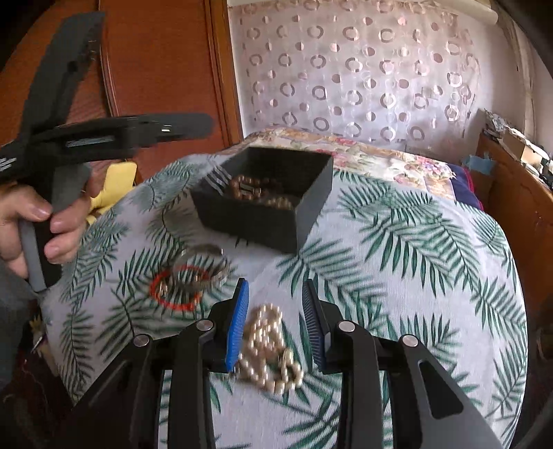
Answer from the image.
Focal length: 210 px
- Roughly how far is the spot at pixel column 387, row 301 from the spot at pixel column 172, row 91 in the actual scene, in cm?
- Roughly 120.6 cm in a straight line.
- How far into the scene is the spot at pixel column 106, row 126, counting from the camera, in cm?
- 7.3 cm or so.
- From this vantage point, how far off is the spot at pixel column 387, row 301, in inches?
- Somewhere near 6.2 in.
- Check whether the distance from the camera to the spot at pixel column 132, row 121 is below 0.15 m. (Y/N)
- Y.
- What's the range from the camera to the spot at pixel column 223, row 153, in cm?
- The spot at pixel column 223, row 153 sits about 111.5 cm away.
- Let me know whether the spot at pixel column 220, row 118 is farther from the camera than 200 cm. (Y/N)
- N.
